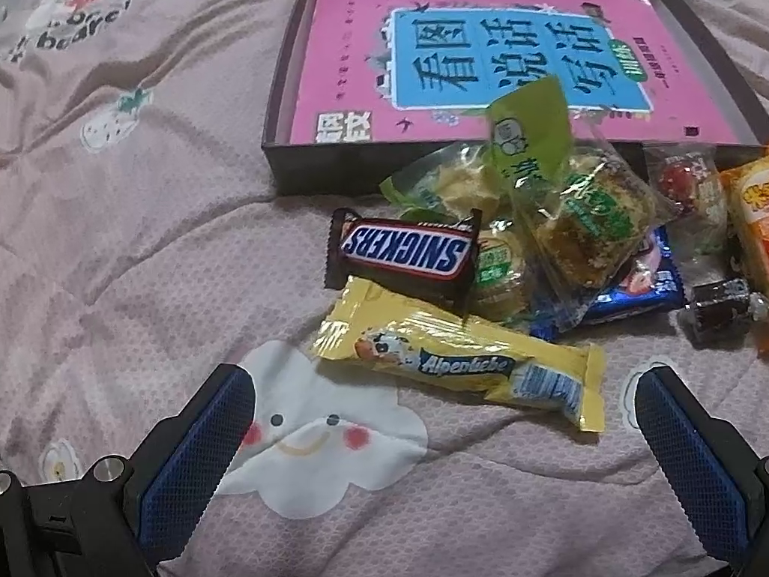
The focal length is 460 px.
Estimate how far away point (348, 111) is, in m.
0.255
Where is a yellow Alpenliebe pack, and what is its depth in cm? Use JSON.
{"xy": [411, 338], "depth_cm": 17.1}
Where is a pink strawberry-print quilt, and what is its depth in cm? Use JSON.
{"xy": [94, 240], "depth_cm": 19.6}
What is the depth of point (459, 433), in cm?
17.2
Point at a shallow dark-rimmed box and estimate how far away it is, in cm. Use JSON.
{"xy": [398, 50], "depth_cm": 29.0}
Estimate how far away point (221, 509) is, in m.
0.148
